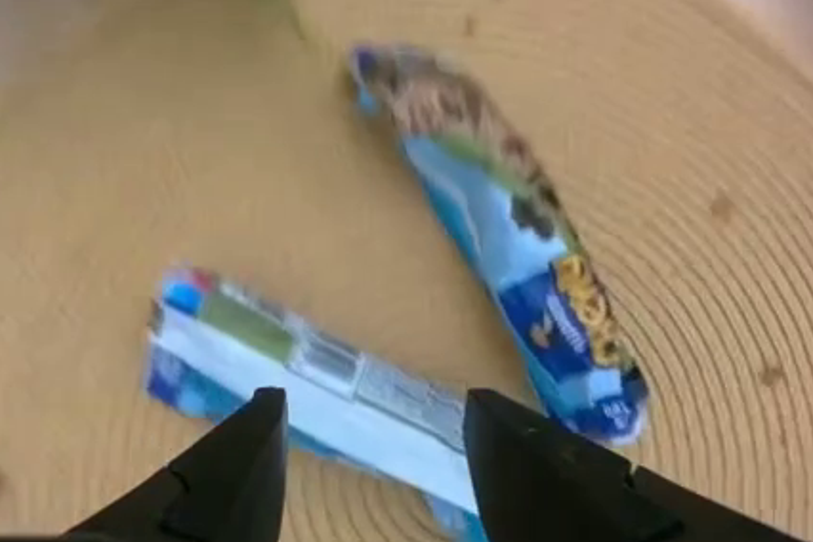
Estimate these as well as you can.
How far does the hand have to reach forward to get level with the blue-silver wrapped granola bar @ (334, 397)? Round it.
5 cm

